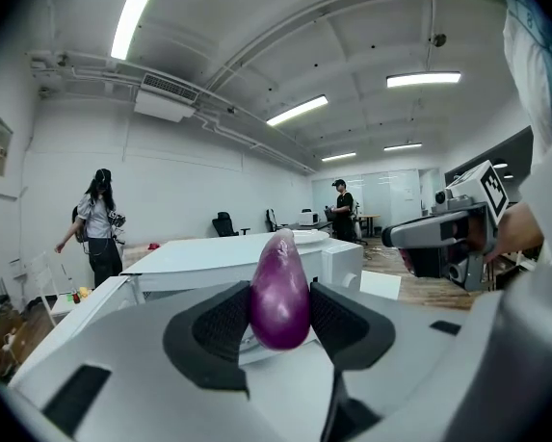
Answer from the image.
Input: Compare the depth of the eggplant @ (280, 294) and the surface at (370, 177); which is closer to the camera?
Output: The eggplant @ (280, 294), by the look of it.
Input: how far apart the eggplant @ (280, 294) and the surface at (290, 106)
Output: That's roughly 4.20 meters.
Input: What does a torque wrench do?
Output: It tightens a bolt or nut to a set torque.
Input: For this image, determine the depth of the surface at (227, 247).
Output: The surface at (227, 247) sits about 0.33 meters away.
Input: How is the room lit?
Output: It is lit by bright, long ceiling lights.
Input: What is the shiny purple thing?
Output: An eggplant
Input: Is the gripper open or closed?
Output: It is partly closed, with its fingers around a purple object.
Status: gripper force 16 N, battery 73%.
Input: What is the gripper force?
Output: The gripper force is 16 N.
